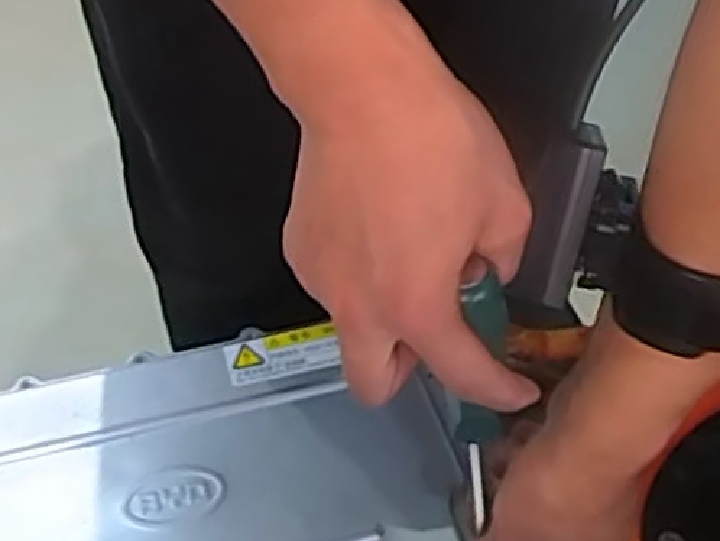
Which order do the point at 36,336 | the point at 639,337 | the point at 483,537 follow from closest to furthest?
the point at 639,337 < the point at 483,537 < the point at 36,336

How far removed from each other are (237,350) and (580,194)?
0.856ft

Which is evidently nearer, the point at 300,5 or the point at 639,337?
the point at 300,5

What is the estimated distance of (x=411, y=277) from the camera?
316 mm

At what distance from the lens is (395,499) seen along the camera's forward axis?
50.0cm

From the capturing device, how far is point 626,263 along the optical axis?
35.7 cm

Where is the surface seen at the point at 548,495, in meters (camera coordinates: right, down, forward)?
(0.076, 0.092, 0.402)

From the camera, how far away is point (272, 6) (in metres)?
0.302

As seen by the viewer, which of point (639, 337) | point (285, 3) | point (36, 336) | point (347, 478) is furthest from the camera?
point (36, 336)

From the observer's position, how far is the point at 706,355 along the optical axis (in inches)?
13.75

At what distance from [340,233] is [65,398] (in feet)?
0.898

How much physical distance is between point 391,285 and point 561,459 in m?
0.123

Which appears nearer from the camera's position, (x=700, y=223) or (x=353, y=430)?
(x=700, y=223)

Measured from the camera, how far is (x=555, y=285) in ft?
1.223

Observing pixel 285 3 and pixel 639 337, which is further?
pixel 639 337

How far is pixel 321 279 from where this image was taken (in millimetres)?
338

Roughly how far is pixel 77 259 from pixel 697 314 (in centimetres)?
90.5

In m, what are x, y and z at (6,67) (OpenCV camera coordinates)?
(-0.725, -0.416, 1.811)

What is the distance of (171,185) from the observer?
53.5cm

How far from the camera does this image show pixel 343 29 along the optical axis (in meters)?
0.304

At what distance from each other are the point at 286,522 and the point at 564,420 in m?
0.168

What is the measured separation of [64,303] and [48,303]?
19 mm

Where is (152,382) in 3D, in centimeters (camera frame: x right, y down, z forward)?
(-12.2, 6.5, 53.7)
